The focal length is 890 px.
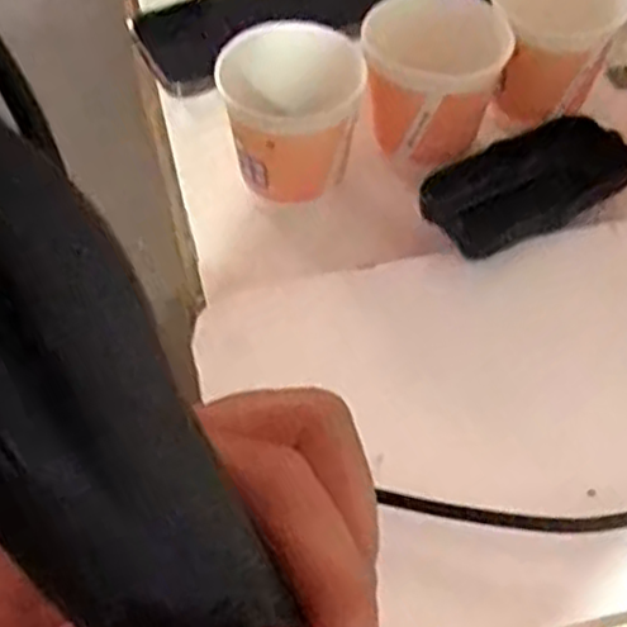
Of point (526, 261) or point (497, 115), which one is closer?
point (526, 261)

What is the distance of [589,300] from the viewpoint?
418mm

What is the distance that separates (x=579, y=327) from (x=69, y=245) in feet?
1.015

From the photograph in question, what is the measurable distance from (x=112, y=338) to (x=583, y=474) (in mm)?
252

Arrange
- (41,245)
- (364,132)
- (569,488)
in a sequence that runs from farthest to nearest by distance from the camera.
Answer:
(364,132) → (569,488) → (41,245)

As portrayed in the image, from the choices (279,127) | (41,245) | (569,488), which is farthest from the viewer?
(279,127)

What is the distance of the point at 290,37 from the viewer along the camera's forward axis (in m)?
0.432

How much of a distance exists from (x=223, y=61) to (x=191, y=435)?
0.274 metres

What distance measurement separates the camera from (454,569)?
0.325 meters

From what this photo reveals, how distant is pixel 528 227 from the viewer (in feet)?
1.426

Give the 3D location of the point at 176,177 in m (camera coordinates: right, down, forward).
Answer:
(-0.073, -0.072, 0.475)

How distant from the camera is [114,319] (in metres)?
0.164

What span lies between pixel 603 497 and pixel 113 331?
0.833 ft

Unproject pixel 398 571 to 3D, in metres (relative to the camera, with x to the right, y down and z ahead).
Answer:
(0.030, 0.093, 0.317)

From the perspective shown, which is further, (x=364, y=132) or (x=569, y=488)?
(x=364, y=132)

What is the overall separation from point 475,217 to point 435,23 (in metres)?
0.100

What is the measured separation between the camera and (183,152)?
0.483 meters

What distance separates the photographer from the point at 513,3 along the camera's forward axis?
454 mm

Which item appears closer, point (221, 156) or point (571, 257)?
point (571, 257)

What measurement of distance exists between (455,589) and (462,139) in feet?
0.776

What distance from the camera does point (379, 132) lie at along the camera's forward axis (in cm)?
46.4

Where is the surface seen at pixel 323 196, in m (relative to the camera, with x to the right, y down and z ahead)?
(0.005, -0.059, 0.457)

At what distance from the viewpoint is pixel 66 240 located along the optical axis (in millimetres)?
146
